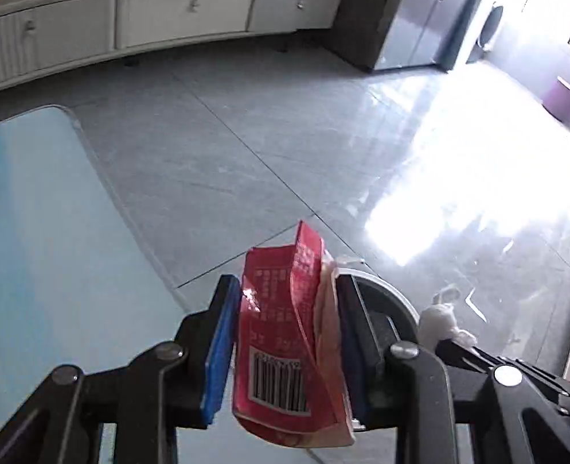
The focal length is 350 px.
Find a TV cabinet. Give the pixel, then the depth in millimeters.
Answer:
(132, 18), 997 millimeters

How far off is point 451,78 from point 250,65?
156.0 cm

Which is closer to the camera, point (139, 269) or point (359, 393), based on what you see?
point (359, 393)

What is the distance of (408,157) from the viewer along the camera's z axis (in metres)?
1.311

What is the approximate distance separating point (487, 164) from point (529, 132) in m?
1.010

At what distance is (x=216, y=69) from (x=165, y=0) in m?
0.405

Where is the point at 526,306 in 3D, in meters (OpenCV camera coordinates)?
(0.808, 0.274, 0.967)

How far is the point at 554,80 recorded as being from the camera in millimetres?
2608

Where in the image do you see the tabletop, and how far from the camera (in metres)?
(23, 294), 0.206 metres

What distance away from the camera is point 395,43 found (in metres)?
1.644

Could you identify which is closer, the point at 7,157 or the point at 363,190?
the point at 7,157

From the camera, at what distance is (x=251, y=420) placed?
90mm

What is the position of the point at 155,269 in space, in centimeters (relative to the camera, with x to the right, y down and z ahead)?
(-9.8, 2.9, 25.4)

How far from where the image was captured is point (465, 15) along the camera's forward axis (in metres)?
1.885

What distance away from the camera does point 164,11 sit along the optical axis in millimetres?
1062

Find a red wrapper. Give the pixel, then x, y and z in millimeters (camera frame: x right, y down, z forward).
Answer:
(287, 357), at (1, 37, 99)

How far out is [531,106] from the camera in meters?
2.505

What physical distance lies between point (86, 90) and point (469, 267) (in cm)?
147.5

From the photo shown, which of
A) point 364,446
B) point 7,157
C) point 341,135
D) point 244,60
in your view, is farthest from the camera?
point 244,60

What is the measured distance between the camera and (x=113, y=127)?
100.5cm
